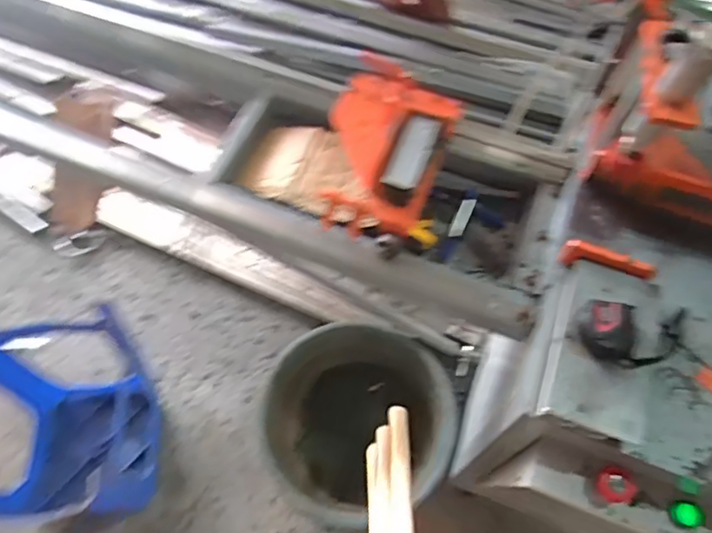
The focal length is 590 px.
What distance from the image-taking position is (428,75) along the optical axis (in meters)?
1.698

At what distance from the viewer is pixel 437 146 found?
85.7 cm

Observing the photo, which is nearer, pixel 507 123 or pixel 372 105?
pixel 372 105

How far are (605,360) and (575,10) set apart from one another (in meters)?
1.681

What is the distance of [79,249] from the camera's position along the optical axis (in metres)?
1.598

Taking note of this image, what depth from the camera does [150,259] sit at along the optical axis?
5.204 feet

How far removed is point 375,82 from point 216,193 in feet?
1.053

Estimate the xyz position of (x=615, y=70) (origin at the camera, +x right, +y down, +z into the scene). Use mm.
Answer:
(393, -297, 862)

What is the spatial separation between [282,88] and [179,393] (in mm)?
824

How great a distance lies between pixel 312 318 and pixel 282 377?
0.749 feet

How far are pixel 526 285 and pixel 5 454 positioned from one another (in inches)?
49.93

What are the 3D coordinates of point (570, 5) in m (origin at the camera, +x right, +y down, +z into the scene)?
(0.744, -0.906, 1.951)

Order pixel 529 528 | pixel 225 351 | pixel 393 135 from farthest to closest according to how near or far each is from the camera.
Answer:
pixel 225 351 > pixel 529 528 > pixel 393 135

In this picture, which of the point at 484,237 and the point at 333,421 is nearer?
the point at 484,237

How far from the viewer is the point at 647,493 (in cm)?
74.5

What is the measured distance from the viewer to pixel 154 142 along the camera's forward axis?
177.0 cm

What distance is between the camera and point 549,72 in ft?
5.391

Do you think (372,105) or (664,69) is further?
(372,105)

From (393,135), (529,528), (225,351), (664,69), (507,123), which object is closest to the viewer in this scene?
(664,69)

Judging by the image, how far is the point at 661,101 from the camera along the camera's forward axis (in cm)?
59.7

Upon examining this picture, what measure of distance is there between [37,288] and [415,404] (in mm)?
1047

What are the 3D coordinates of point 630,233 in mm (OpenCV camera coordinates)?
(386, -49, 823)

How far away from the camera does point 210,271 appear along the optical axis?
1.559m
